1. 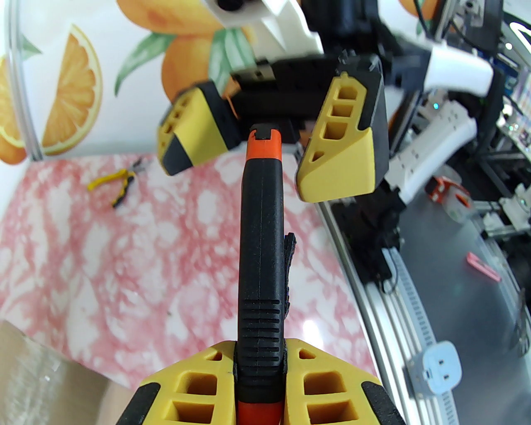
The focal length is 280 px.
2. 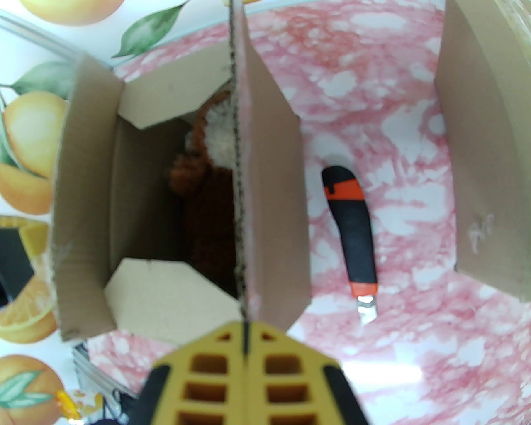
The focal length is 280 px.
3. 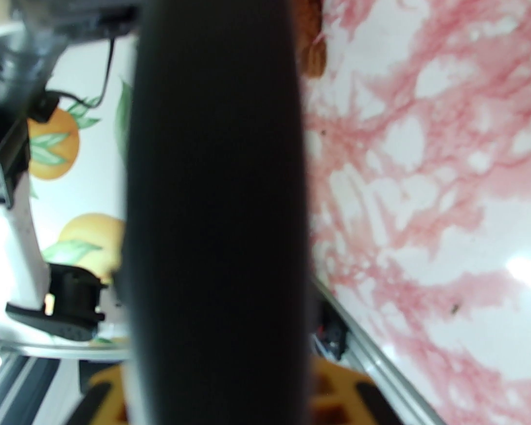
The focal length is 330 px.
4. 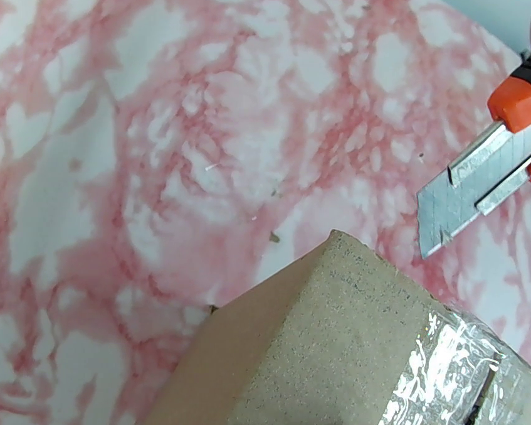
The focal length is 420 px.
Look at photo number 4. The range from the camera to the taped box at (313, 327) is 4 in.
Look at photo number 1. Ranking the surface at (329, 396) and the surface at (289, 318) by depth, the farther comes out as the surface at (289, 318).
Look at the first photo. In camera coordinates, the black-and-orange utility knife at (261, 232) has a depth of 4 in.
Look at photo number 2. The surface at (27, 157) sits 17 in from the camera.
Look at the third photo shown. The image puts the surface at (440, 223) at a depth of 8 in.
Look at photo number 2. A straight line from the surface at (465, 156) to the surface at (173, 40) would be 21 in long.
